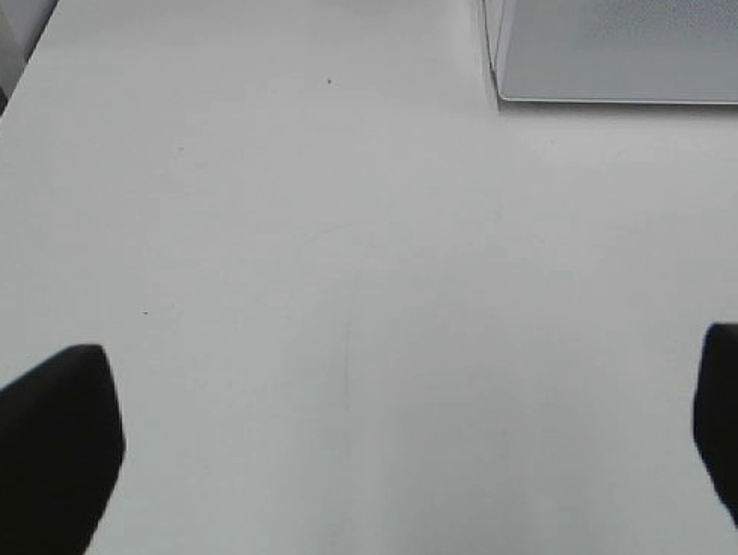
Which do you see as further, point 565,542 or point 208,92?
point 208,92

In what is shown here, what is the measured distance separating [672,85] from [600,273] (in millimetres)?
160

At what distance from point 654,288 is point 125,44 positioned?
433 mm

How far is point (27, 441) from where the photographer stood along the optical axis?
3.90 inches

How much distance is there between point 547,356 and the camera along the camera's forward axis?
0.413m

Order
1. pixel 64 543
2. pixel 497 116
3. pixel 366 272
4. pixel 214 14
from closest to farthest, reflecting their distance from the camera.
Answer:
pixel 64 543
pixel 366 272
pixel 497 116
pixel 214 14

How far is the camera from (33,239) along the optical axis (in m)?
0.470

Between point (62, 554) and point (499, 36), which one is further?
point (499, 36)

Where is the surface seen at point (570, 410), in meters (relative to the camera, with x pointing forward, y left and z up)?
(0.393, -0.107, -0.071)

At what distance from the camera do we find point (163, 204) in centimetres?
48.6

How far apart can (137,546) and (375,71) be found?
0.369 metres

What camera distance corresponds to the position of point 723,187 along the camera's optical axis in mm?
488

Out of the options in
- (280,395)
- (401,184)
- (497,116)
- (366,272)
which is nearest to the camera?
(280,395)

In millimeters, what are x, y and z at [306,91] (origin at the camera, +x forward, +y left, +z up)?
(554, 47, 139)

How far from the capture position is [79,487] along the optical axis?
11.2 centimetres

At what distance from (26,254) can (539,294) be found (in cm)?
30.9

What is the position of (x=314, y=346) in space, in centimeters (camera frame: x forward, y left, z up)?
(42.0, 3.1, -3.8)

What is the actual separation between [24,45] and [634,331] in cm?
49.2

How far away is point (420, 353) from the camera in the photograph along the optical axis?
415mm

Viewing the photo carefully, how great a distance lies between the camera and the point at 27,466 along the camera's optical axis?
99 millimetres

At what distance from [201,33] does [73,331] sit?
0.281m

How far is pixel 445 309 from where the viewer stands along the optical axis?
433mm

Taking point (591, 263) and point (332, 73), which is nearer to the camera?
point (591, 263)
